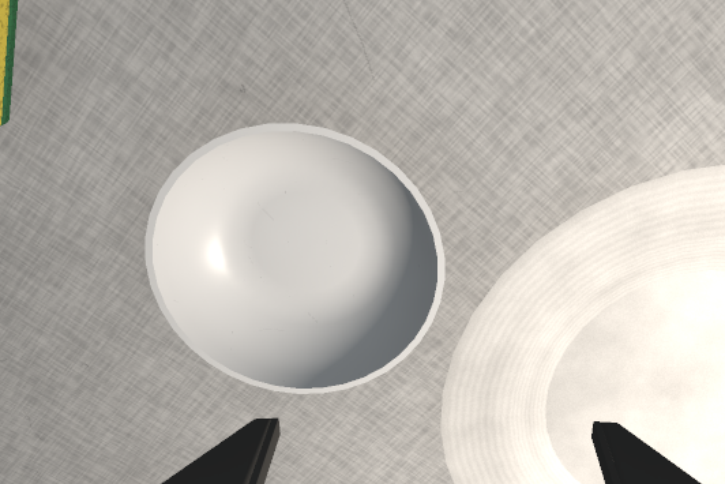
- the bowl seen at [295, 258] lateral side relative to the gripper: left
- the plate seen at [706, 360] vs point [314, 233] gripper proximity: point [314, 233]
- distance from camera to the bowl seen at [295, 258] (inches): 13.1
